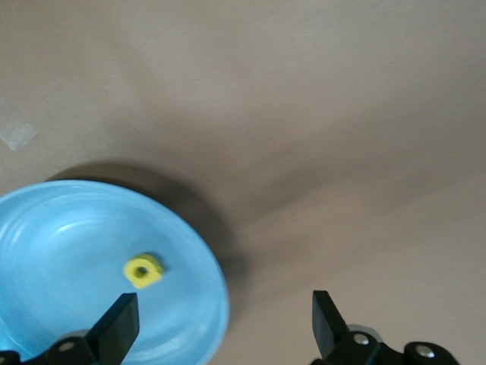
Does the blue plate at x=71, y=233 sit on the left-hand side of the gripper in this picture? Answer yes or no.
Yes.

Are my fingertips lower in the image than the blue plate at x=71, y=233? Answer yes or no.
Yes.

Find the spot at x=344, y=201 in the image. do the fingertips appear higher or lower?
Lower.

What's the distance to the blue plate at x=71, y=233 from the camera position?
About 0.222 m.

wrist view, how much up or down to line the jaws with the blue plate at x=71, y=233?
0.021 m up.

